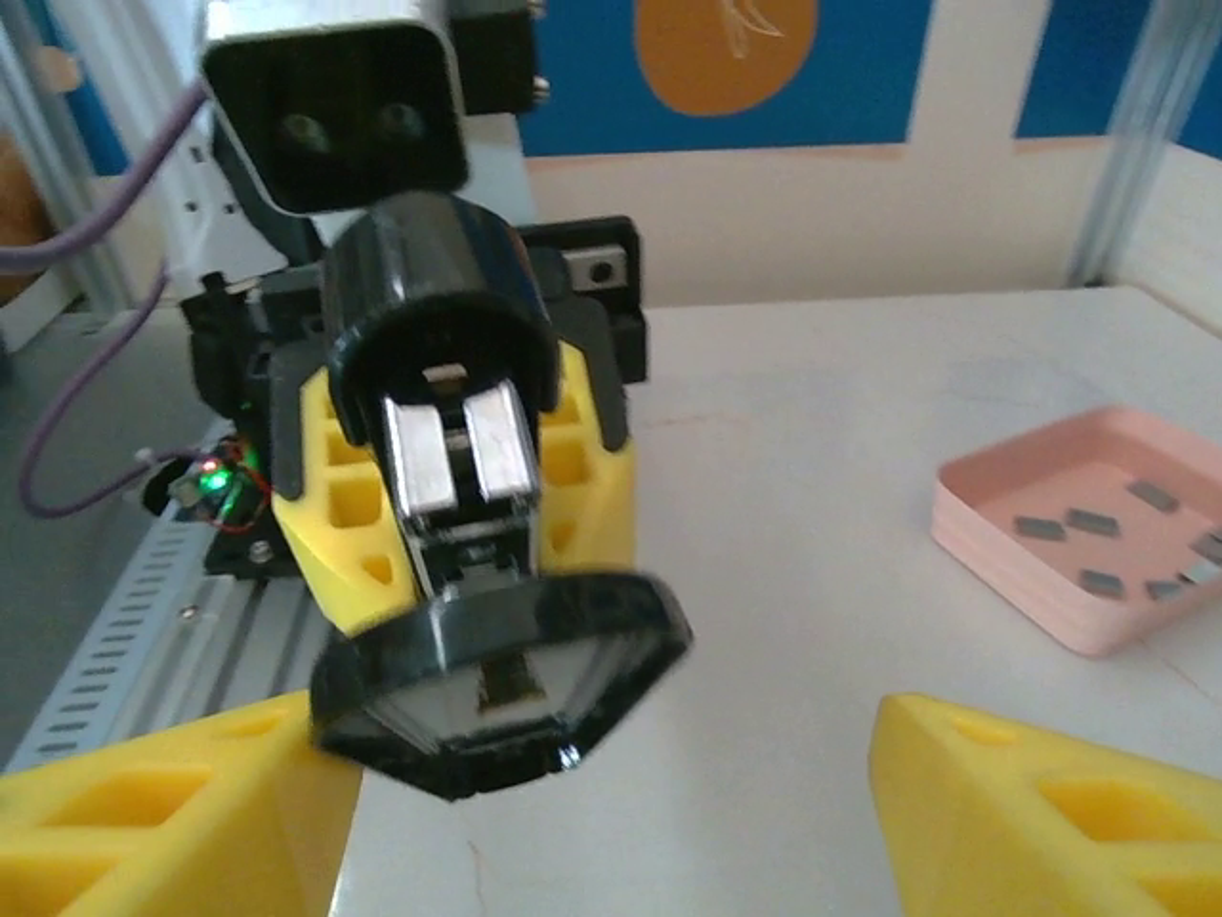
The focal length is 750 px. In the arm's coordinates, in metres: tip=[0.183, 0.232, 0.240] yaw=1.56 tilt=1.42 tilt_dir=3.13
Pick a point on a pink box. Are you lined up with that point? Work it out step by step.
Pink box: at (1012, 575)
Where the gripper would land if lowered vertically: (618, 726)
Gap right in the picture ≈ 0.213 m
Gap up in the picture ≈ 0.235 m
Picture right, in the arm's axes = (cos(yaw), sin(yaw)) = (cos(1.56), sin(1.56)) = (0.011, 1.000)
Picture up, in the arm's axes = (-sin(yaw), cos(yaw)) = (-1.000, 0.011)
Move = gap right × picture right + gap up × picture up = 0.213 × (0.011, 1.000) + 0.235 × (-1.000, 0.011) = (-0.233, 0.216) m
Target = tip + move = (0.183, 0.232) + (-0.233, 0.216) = (-0.050, 0.448) m
Length of the move = √((-0.233)² + 0.216²) = 0.318 m
Lined up (within 0.02 m)? 0.318 ≥ 0.02, so no
